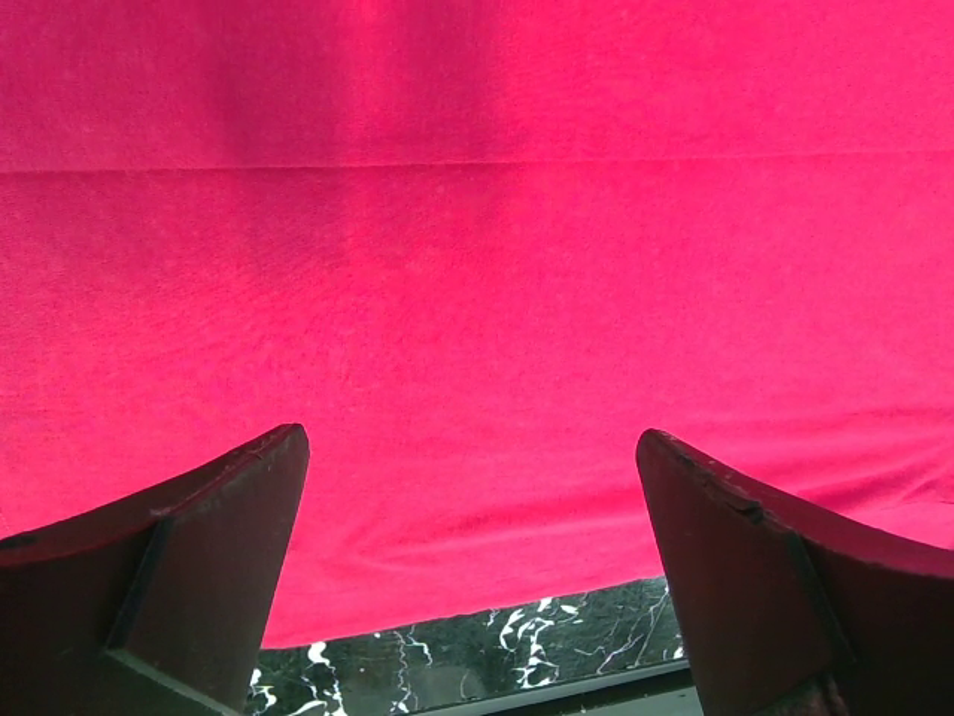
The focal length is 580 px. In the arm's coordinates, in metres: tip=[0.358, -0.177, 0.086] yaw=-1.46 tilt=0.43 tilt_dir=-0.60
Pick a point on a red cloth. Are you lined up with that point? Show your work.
Red cloth: pixel (488, 239)
Spot straight below the gripper: (416, 318)
Error right in the image ≈ 0.026 m
Error up in the image ≈ 0.027 m
Image right, in the arm's axes = (cos(yaw), sin(yaw)) = (cos(-1.46), sin(-1.46)) = (0.111, -0.994)
Image up, in the arm's axes = (-sin(yaw), cos(yaw)) = (0.994, 0.111)
Move = error right · image right + error up · image up = 0.026 · (0.111, -0.994) + 0.027 · (0.994, 0.111) = (0.030, -0.023) m
Goal = tip + move = (0.358, -0.177) + (0.030, -0.023) = (0.388, -0.200) m
Distance to move = √(0.030² + (-0.023)²) = 0.038 m
Lined up (within 0.02 m)? 0.038 ≥ 0.02, so no
